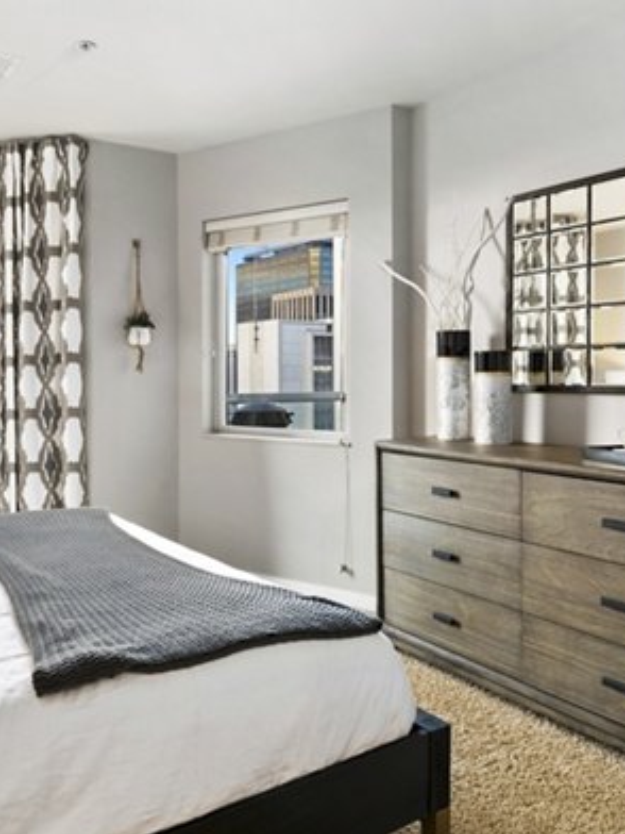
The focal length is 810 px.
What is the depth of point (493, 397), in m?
3.223
